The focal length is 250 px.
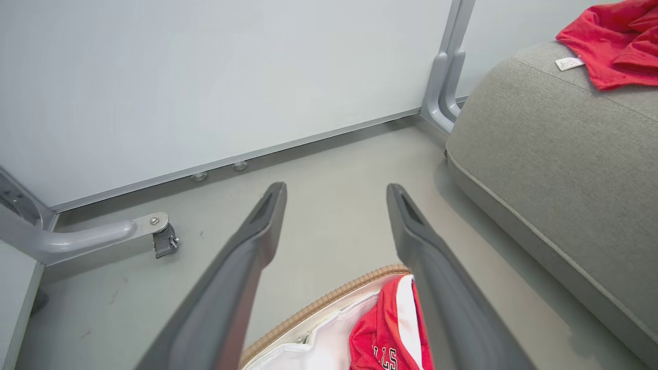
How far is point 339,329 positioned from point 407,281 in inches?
4.56

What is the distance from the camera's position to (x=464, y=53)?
67.2cm

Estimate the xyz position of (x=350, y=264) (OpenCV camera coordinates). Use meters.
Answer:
(0.041, 0.170, 0.486)

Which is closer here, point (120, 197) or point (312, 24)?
point (312, 24)

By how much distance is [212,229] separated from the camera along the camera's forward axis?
1.761 ft

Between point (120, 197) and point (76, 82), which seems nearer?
point (76, 82)

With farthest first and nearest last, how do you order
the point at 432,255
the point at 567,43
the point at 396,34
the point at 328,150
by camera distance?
the point at 328,150, the point at 396,34, the point at 567,43, the point at 432,255

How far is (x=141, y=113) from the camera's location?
1.444 feet

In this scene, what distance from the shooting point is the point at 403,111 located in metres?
0.73

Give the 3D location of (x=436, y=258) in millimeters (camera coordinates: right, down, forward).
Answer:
(32, 24, 74)

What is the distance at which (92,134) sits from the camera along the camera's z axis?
16.73 inches

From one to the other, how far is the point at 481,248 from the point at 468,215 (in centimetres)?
8.4

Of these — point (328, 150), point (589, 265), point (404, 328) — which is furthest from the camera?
point (328, 150)

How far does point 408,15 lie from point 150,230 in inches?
26.77

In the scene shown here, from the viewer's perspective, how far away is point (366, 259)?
1.620 ft

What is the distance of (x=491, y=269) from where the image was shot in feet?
1.58

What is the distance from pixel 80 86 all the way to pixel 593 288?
2.773 ft

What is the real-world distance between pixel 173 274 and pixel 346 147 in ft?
1.69

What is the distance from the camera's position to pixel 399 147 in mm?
738

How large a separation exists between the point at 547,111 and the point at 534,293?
330 millimetres

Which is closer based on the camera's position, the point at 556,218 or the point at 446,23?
the point at 556,218

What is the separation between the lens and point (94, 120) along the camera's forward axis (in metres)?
0.41

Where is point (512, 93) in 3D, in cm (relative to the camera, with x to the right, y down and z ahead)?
(29.1, -13.2, 39.1)
